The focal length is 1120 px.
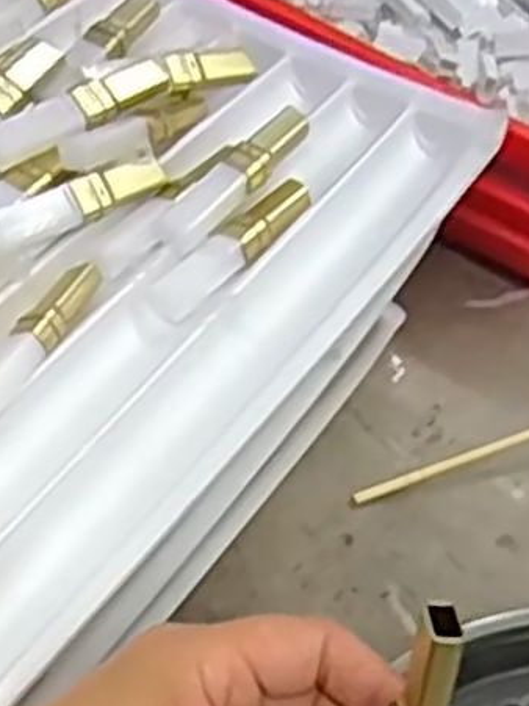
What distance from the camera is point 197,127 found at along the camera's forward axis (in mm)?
442

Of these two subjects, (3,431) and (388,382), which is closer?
(3,431)

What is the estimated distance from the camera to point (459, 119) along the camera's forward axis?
0.45 metres

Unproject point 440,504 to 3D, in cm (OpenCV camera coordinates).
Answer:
(7.0, 6.1, 44.5)

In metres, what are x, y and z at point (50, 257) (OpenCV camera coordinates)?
(-0.075, -0.032, 0.396)

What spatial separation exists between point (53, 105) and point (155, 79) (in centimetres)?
4.2

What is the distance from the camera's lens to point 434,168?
1.423ft

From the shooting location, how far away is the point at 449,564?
0.43 metres

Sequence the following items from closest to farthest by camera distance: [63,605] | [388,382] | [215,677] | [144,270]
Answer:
1. [215,677]
2. [63,605]
3. [144,270]
4. [388,382]

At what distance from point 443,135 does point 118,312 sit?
147mm

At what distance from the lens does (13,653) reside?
0.32 meters

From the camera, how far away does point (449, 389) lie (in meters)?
0.48

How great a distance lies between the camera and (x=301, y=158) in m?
0.44

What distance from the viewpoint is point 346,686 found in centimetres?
28.4

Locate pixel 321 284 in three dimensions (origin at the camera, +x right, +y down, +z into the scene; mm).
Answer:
(19, -23, 400)

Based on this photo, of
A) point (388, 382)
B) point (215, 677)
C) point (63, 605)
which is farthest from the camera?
point (388, 382)

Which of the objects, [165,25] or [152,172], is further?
[165,25]

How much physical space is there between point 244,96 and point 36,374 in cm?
15.5

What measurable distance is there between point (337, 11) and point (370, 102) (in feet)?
0.22

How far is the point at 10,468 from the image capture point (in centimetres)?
34.6

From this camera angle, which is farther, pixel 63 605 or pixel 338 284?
pixel 338 284

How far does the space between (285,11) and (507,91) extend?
9.9cm

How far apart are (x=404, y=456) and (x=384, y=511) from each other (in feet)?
0.09
